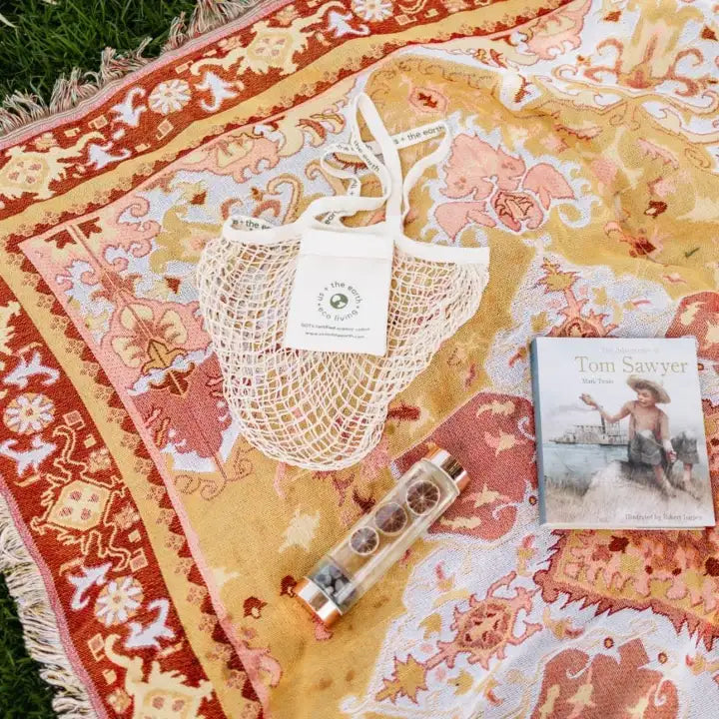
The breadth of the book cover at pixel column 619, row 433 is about 21 cm.
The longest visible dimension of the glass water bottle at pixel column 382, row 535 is 24 cm.
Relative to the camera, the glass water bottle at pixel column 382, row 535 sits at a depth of 122 cm.
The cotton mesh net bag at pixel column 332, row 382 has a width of 31 cm.
